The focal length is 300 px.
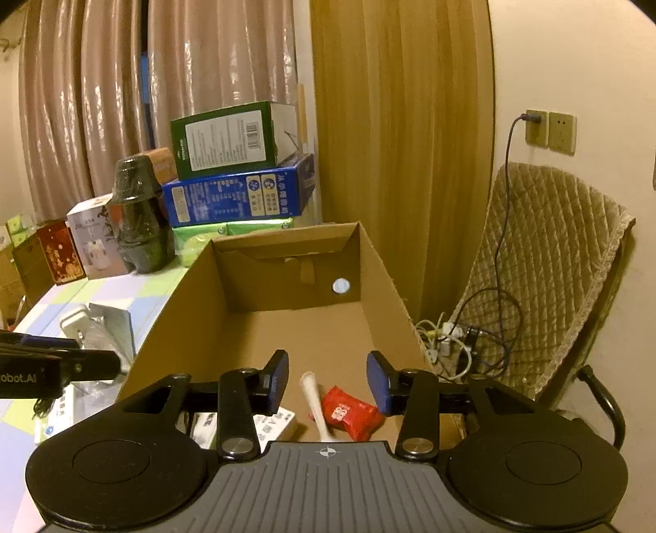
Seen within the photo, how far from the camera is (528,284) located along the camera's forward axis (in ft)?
1.875

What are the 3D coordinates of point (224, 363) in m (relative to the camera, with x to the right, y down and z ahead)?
(-0.131, 0.100, 0.367)

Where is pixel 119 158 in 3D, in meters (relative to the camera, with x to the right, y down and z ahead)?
(-1.114, -0.675, 1.272)

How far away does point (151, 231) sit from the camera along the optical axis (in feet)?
1.821

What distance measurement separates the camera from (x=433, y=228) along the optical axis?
0.818m

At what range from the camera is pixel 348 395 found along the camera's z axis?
29.3 centimetres

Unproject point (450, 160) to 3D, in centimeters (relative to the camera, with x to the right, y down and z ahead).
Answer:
(32.7, -32.8, 72.5)

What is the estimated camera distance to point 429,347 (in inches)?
30.30

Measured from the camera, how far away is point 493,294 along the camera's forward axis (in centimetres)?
69.2

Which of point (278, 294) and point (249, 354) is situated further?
point (278, 294)

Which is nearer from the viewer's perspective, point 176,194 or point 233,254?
point 233,254

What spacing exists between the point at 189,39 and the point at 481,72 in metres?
1.320

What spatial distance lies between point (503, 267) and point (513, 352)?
20.4 cm

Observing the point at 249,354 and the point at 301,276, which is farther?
the point at 301,276

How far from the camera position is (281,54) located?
114.2cm

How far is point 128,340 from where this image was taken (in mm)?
391

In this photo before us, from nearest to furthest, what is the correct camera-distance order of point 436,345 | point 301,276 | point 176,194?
point 301,276 < point 176,194 < point 436,345

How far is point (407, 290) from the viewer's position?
2.965ft

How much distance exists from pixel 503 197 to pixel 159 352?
74.7cm

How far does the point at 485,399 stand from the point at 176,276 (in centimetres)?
61.8

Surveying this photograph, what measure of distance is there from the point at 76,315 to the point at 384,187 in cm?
72.7

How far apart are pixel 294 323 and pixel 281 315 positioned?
28 millimetres

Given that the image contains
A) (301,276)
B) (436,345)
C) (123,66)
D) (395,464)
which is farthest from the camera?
(123,66)
